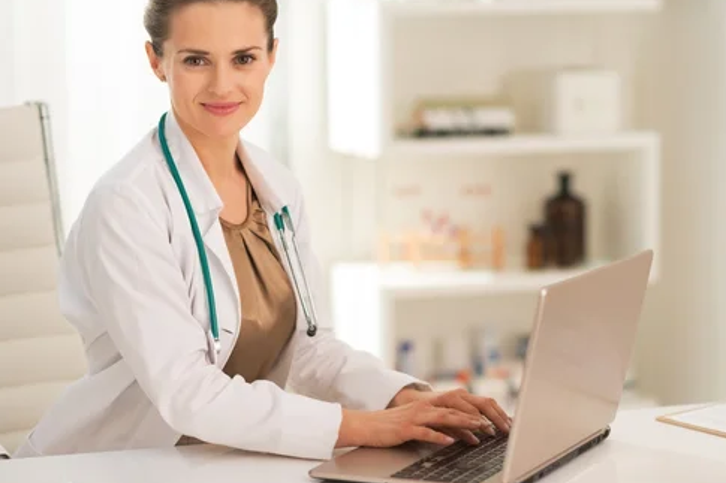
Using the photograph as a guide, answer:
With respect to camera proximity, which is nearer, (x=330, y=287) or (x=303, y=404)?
(x=303, y=404)

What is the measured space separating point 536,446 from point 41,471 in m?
0.62

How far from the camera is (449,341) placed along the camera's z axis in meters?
3.77

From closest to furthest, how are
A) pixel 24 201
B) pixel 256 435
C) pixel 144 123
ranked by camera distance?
pixel 256 435, pixel 24 201, pixel 144 123

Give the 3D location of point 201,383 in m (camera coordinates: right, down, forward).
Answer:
(-0.21, 0.19, 1.83)

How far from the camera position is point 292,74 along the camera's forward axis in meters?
3.68

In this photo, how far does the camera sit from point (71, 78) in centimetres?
348

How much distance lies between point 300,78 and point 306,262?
150 cm

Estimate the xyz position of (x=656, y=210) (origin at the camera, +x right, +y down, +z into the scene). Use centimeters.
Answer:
(77, -8, 369)

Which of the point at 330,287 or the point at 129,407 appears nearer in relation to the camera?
the point at 129,407

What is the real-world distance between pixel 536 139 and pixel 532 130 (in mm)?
285

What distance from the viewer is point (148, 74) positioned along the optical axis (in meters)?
3.53

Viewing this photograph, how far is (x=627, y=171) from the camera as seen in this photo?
391cm

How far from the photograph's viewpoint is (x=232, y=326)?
2012 millimetres

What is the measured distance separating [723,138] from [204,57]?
7.28 feet

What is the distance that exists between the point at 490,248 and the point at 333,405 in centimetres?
201

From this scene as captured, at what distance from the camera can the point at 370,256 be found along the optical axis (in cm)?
382

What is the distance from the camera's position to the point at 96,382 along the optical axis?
204cm

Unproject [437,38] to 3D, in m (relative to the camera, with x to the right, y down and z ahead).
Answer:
(0.20, -0.55, 3.80)

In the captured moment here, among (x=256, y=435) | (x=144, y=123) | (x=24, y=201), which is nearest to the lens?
(x=256, y=435)

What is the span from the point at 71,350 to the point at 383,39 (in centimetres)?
126

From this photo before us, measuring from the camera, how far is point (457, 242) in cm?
374
